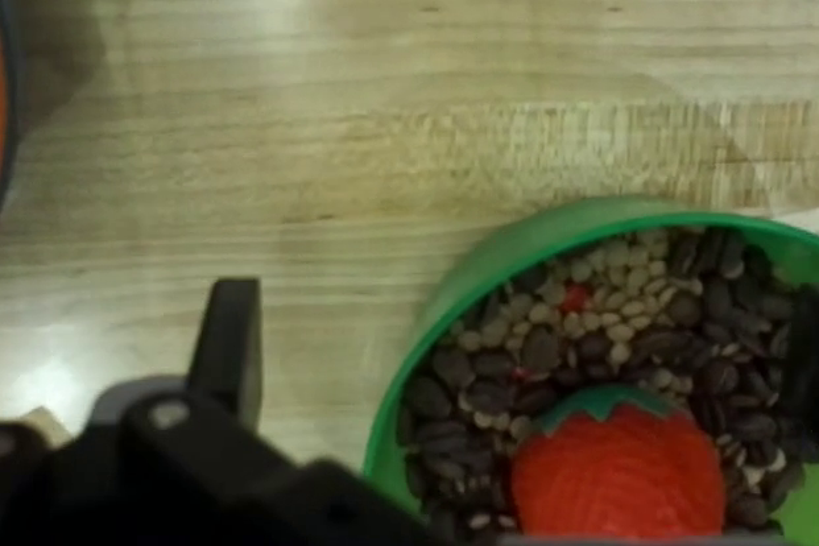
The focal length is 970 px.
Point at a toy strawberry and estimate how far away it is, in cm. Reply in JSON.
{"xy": [615, 463], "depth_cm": 19.4}
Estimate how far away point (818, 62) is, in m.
0.213
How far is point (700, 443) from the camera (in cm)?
20.0
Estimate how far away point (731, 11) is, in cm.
20.9
